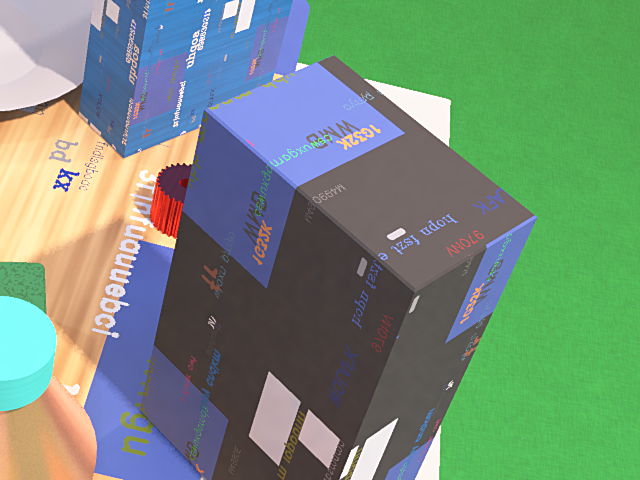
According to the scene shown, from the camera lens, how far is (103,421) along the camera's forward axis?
1.790 feet

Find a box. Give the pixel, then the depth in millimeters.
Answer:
[324, 284], 434 millimeters

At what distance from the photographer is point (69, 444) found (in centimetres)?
38.2

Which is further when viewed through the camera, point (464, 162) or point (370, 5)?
point (370, 5)

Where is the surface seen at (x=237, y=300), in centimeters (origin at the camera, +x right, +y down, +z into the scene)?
(-2.9, 2.1, 47.2)

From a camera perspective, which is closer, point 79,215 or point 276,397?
point 276,397

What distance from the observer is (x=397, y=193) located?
17.09 inches

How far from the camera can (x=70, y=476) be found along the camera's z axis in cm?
38.3

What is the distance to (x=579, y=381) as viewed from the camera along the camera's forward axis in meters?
1.499

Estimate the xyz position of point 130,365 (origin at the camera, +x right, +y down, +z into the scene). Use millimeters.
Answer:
(-81, 54, 570)

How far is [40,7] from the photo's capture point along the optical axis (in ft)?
2.367

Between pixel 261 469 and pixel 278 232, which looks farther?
pixel 261 469

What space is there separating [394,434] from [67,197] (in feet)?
0.752

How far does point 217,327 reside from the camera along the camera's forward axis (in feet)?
1.601

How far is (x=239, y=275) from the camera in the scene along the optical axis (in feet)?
1.527

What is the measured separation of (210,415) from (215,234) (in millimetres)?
85

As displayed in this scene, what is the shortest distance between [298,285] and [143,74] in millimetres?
220

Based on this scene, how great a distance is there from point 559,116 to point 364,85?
1426mm
